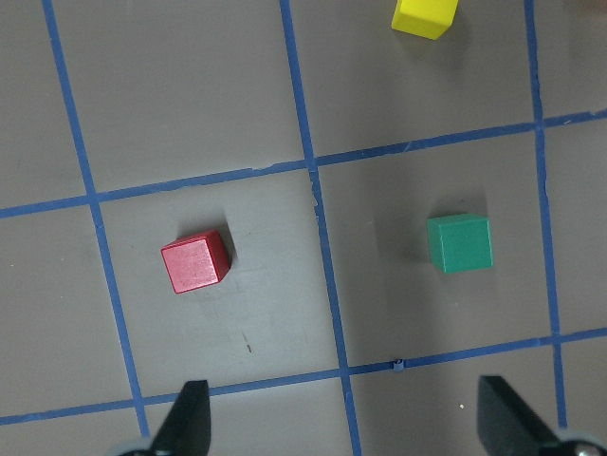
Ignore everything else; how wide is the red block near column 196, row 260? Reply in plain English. Looks like 6 centimeters.
